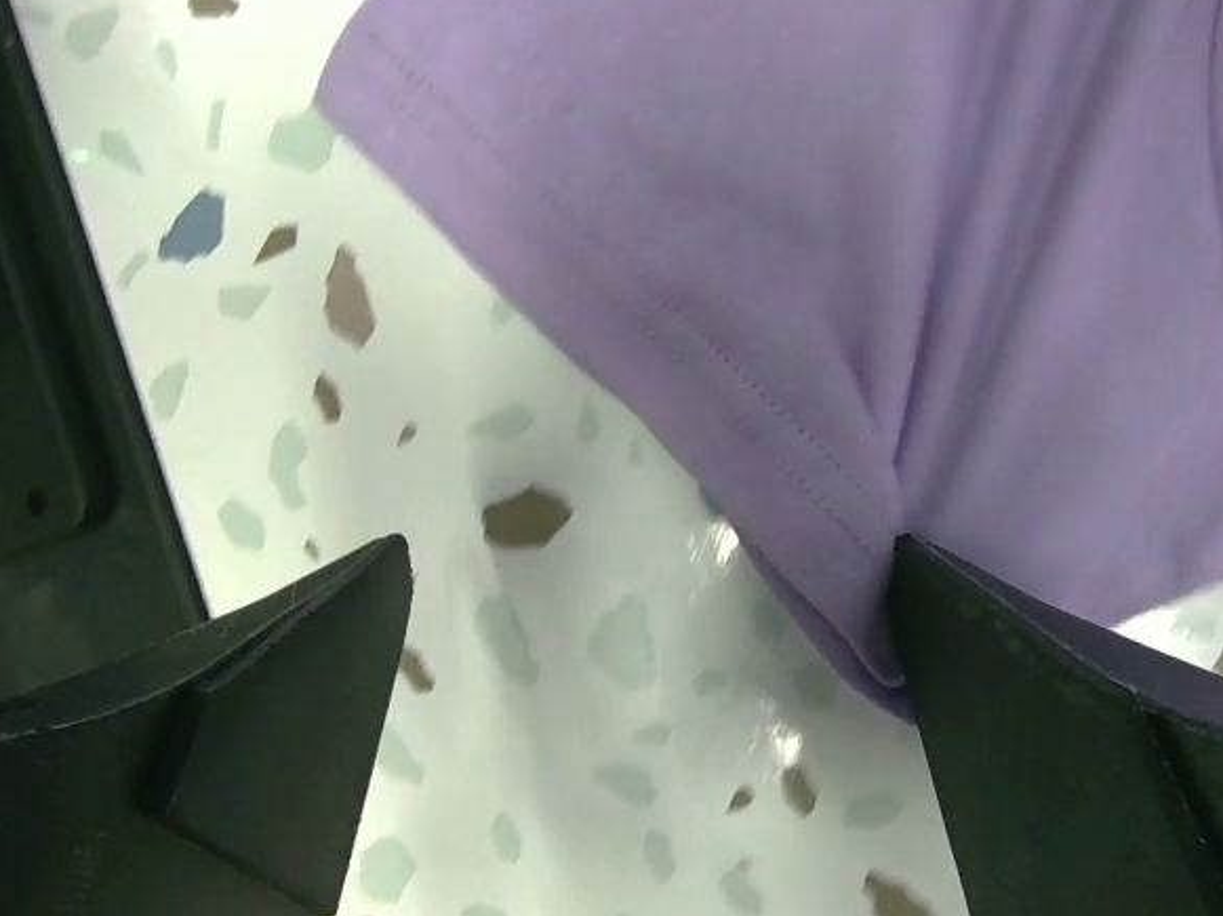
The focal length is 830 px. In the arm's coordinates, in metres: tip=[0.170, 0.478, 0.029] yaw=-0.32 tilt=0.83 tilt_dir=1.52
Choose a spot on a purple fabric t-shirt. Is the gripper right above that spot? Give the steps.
Purple fabric t-shirt: pixel (925, 230)
Going straight down, the gripper lands at: (670, 542)
Gap right in the image ≈ 0.046 m
Gap up in the image ≈ 0.058 m
Image right, in the arm's axes = (cos(yaw), sin(yaw)) = (cos(-0.32), sin(-0.32)) = (0.949, -0.315)
Image up, in the arm's axes = (-sin(yaw), cos(yaw)) = (0.315, 0.949)
Move = gap right × image right + gap up × image up = 0.046 × (0.949, -0.315) + 0.058 × (0.315, 0.949) = (0.062, 0.041) m
New position = tip + move = (0.170, 0.478) + (0.062, 0.041) = (0.232, 0.519) m
Distance to move = √(0.062² + 0.041²) = 0.074 m
Lined up (within 0.02 m)? 0.074 ≥ 0.02, so no
